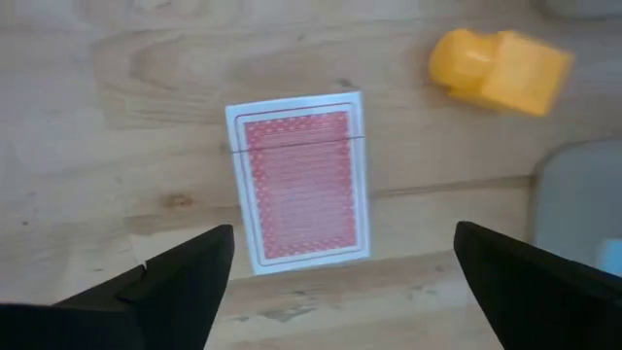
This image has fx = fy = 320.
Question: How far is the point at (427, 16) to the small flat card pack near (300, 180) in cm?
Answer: The actual distance between the point at (427, 16) and the small flat card pack near (300, 180) is close to 11.3 cm.

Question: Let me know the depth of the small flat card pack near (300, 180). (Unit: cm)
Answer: The depth of the small flat card pack near (300, 180) is 18.5 cm.

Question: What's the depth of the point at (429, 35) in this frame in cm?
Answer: Along the camera's viewing axis, the point at (429, 35) is 17.1 cm out.

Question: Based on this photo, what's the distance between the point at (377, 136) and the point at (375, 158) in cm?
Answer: The direct distance between the point at (377, 136) and the point at (375, 158) works out to 1.3 cm.

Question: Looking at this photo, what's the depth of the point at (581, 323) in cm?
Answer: From where the picture was taken, the point at (581, 323) is about 6.1 cm away.

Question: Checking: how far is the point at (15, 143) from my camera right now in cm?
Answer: The point at (15, 143) sits 16.1 cm from the camera.

